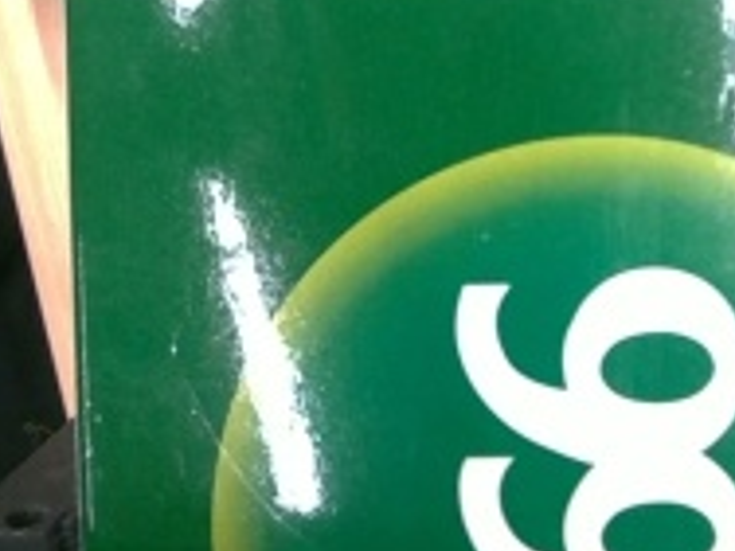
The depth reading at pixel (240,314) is 6.5 cm.
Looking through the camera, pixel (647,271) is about 6.1 cm away.
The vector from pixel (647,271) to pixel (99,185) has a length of 4.1 cm.
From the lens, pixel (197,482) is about 6.6 cm away.
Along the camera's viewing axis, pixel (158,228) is 6.6 cm out.
